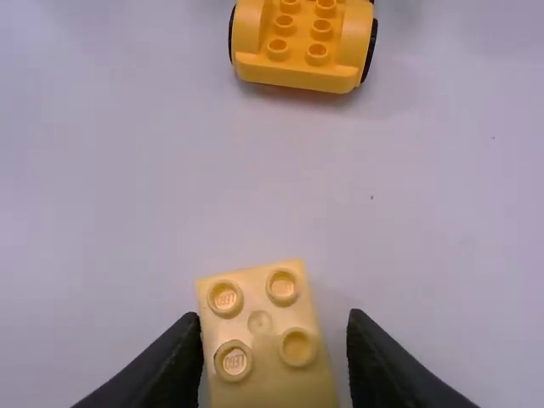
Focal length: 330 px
[request] From the camera's view, to catch the dark-rimmed wheel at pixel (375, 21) before it topples sideways into the yellow block at pixel (265, 352), put the support on its right or left side? Answer in JSON.
[reply] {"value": "left"}
[request] In the camera image, which way should you move to go from the dark-rimmed wheel toward the yellow block at pixel (265, 352), left or right? Answer in JSON.
[reply] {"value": "left"}
[request] A rangefinder aimed at the dark-rimmed wheel accidentally measured the yellow block at pixel (265, 352) instead. Is the resulting reading for the dark-rimmed wheel too high or too low? Answer in JSON.
[reply] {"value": "too low"}
[request] Imagine walking toward the camera from a point far beyond both objects along its line of sight. Which would you reach first, the dark-rimmed wheel or the yellow block at pixel (265, 352)? Answer in JSON.
[reply] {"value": "the dark-rimmed wheel"}
[request] If this photo were flipped upside down, would the yellow block at pixel (265, 352) appear above the dark-rimmed wheel? Answer in JSON.
[reply] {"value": "yes"}
